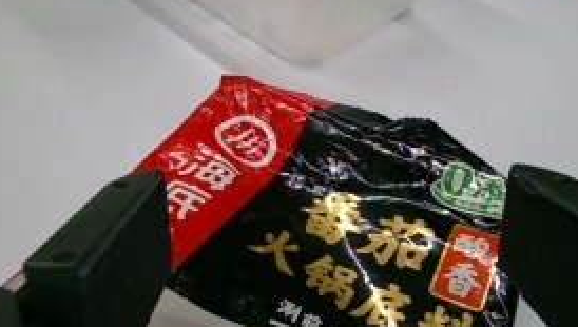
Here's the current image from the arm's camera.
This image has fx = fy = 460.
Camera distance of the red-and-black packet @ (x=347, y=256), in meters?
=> That's 0.161 m.
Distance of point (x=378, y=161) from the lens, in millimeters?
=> Around 184 mm.
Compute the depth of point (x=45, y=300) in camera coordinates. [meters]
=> Estimated at 0.062 m.
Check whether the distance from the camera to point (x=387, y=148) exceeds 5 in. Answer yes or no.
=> yes
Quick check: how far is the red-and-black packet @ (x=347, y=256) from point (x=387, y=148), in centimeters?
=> About 5.1 cm, straight-line.
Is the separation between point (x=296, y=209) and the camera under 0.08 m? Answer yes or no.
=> no
